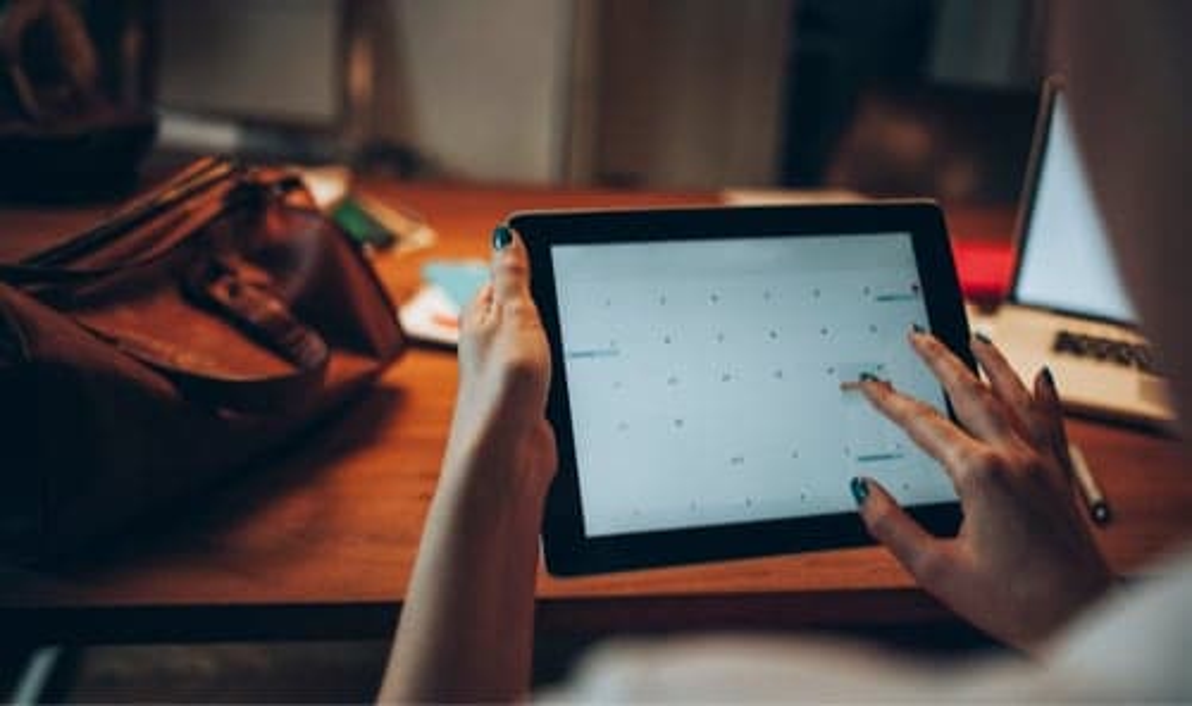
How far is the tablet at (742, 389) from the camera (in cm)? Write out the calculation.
Endpoints: (552, 368), (975, 368)
Actual size ≈ 30.8 cm
Size in the image = 975 - 552 = 423 px
Focal length ≈ 1160 px
Distance from the camera = focal length × actual size / size in the image = 1160 × 30.8 / 423 = 84.5 cm
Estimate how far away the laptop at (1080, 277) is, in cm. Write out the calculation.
Endpoints: (1049, 78), (1171, 430)
Actual size ≈ 41.3 cm
Size in the image = √((1171 - 1049)² + (430 - 78)²) = 373 px
Distance from the camera = focal length × actual size / size in the image = 1160 × 41.3 / 373 = 128.4 cm
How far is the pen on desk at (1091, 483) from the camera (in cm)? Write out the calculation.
Endpoints: (1072, 443), (1105, 524)
Actual size ≈ 7.4 cm
Size in the image = √((1105 - 1072)² + (524 - 443)²) = 87 px
Distance from the camera = focal length × actual size / size in the image = 1160 × 7.4 / 87 = 98.7 cm
